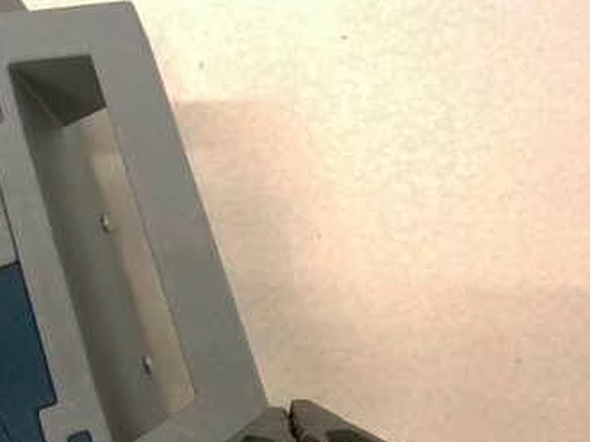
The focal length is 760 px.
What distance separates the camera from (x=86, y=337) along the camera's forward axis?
0.596ft

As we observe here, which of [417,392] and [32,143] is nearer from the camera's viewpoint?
[32,143]

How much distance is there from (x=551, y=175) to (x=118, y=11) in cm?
16.1

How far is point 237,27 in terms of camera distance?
297mm

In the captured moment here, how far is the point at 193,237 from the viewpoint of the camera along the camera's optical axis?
0.605 feet

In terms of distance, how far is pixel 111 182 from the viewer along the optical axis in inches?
10.91

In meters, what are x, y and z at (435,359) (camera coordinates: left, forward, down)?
(-0.048, 0.261, 0.048)

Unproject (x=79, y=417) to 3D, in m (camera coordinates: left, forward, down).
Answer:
(0.051, 0.173, 0.047)

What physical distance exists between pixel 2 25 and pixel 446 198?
0.516ft

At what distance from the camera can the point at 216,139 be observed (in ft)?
0.934

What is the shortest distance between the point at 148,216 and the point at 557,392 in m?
0.155

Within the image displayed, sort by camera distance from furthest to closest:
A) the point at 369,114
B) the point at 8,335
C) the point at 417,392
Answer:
the point at 369,114 → the point at 417,392 → the point at 8,335

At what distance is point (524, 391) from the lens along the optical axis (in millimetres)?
257

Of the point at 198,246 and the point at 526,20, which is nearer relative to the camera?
the point at 198,246

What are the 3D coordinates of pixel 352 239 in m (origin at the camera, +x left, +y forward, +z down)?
(-0.020, 0.273, 0.007)

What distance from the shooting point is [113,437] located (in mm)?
173

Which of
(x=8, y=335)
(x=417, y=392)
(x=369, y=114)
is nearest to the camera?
(x=8, y=335)

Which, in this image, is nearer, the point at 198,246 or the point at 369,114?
the point at 198,246

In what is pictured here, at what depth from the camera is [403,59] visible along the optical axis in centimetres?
29.2

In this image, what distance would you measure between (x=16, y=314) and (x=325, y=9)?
175 millimetres

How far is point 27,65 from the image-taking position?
20.0cm

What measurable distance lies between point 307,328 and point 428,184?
0.223ft

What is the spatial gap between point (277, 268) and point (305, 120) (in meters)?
0.057
